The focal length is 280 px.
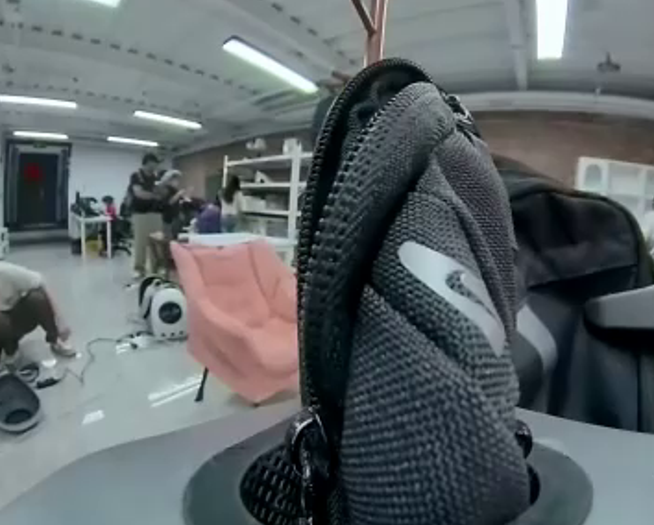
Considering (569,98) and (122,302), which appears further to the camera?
(122,302)

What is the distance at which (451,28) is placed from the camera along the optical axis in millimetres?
1967

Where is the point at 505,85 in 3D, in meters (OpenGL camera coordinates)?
(2.130, 2.225, -2.663)

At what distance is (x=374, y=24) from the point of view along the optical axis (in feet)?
1.439

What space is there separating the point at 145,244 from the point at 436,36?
4310 mm

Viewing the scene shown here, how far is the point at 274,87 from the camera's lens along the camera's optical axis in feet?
12.515

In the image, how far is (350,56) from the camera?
280.6 centimetres

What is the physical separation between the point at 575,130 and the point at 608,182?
2.490 feet

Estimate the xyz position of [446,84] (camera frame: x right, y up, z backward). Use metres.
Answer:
(1.483, 2.358, -3.051)

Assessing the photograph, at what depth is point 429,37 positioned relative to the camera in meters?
2.196

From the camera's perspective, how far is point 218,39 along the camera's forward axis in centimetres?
259.8

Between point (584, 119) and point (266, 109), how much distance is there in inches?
179.77

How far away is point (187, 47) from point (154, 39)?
15.63 inches

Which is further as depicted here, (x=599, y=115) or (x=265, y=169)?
(x=265, y=169)

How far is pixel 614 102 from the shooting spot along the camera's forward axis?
1.621 meters

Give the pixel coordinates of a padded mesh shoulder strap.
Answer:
(411, 339)

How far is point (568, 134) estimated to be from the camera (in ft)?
7.417

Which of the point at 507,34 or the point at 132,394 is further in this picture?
the point at 507,34
